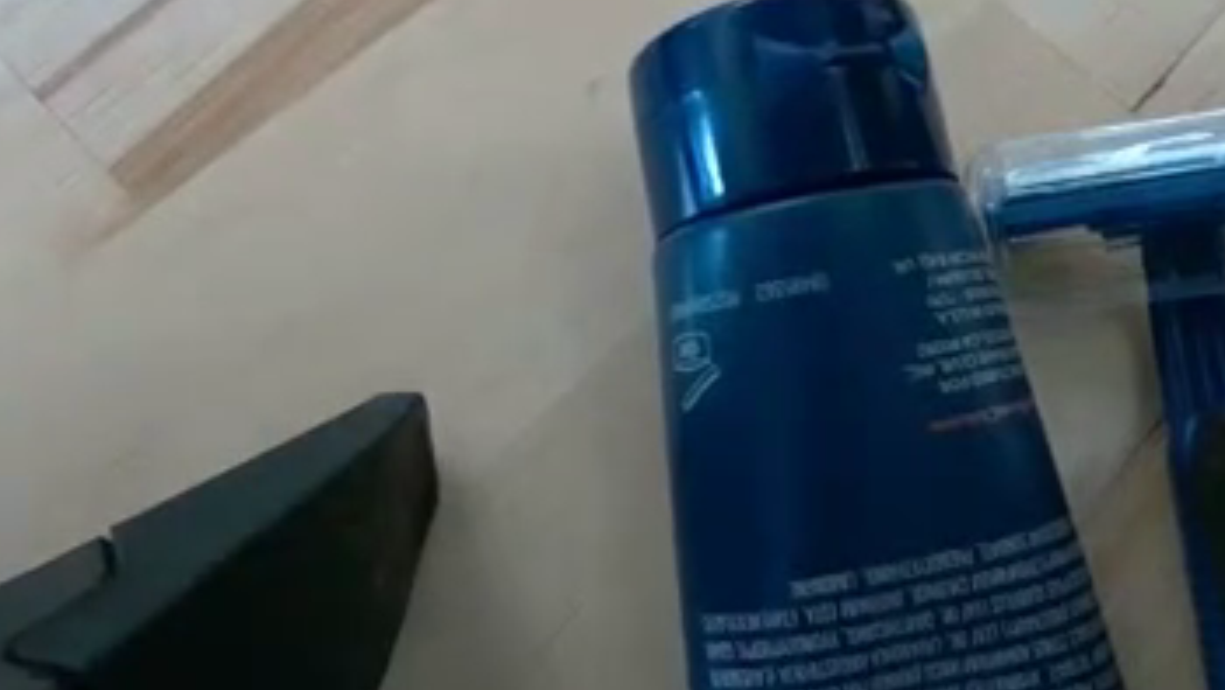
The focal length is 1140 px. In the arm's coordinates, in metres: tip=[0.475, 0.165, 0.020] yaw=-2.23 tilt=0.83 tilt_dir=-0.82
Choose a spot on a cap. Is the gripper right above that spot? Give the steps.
Cap: pixel (782, 85)
Where the gripper would land: (811, 473)
Offset right in the image: about -0.009 m
Offset up in the image: about 0.022 m
Image right, in the arm's axes = (cos(yaw), sin(yaw)) = (cos(-2.23), sin(-2.23)) = (-0.612, -0.790)
Image up, in the arm's axes = (-sin(yaw), cos(yaw)) = (0.790, -0.612)
Move = offset right * image right + offset up * image up = -0.009 * (-0.612, -0.790) + 0.022 * (0.790, -0.612) = (0.023, -0.006) m
Target = tip + move = (0.475, 0.165) + (0.023, -0.006) = (0.498, 0.159) m
Length of the move = sqrt(0.023^2 + (-0.006)^2) = 0.024 m
Lined up (within 0.02 m)? 0.024 >= 0.02, so no
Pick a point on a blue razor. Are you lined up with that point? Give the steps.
Blue razor: pixel (1156, 183)
Where the gripper would land: (811, 473)
Offset right in the image: about 0.030 m
Offset up in the image: about 0.025 m
Image right, in the arm's axes = (cos(yaw), sin(yaw)) = (cos(-2.23), sin(-2.23)) = (-0.612, -0.790)
Image up, in the arm's axes = (-sin(yaw), cos(yaw)) = (0.790, -0.612)
Move = offset right * image right + offset up * image up = 0.030 * (-0.612, -0.790) + 0.025 * (0.790, -0.612) = (0.001, -0.039) m
Target = tip + move = (0.475, 0.165) + (0.001, -0.039) = (0.476, 0.126) m
Length of the move = sqrt(0.001^2 + (-0.039)^2) = 0.039 m
Lined up (within 0.02 m)? 0.039 >= 0.02, so no
